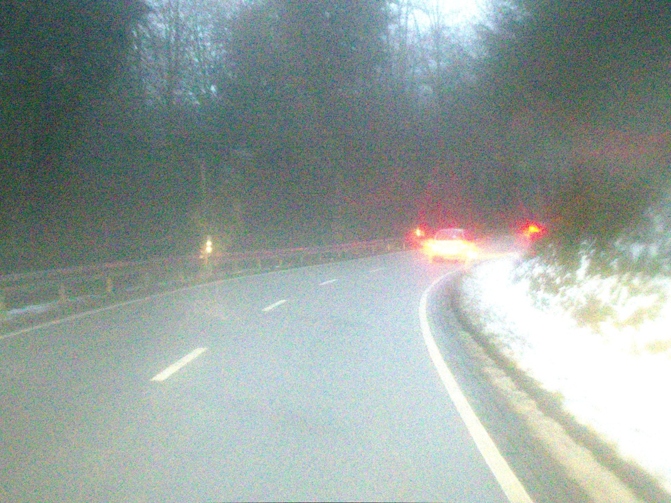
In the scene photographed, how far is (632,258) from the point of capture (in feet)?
65.9

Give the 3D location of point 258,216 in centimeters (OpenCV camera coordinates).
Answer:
(-359, -161, 6658)

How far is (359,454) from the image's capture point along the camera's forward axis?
1007 centimetres

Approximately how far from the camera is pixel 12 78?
35.6 meters

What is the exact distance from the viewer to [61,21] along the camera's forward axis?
35264 mm

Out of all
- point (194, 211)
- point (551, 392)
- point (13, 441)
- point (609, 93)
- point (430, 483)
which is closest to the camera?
point (430, 483)

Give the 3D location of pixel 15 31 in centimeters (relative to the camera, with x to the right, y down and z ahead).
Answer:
(-818, -559, 3665)

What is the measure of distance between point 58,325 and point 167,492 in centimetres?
1394

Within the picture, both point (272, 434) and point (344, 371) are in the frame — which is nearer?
point (272, 434)

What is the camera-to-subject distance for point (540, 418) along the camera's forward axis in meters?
12.2

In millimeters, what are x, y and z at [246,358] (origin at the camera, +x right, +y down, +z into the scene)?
(-1045, 1252, 16863)

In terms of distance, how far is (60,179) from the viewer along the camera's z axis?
35.8 metres

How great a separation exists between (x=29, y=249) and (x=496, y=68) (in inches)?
967

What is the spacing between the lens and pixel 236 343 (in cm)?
1926

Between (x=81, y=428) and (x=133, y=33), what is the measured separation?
109 ft

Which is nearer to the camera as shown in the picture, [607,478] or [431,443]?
[607,478]

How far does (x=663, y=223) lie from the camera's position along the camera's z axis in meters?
18.7

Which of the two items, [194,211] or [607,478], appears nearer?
[607,478]

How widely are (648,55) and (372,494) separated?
33.5m

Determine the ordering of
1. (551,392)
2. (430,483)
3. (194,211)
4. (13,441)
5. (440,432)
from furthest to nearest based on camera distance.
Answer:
(194,211) → (551,392) → (440,432) → (13,441) → (430,483)

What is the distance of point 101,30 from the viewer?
137 feet

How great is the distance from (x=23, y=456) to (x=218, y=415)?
107 inches

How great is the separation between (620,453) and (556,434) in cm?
159
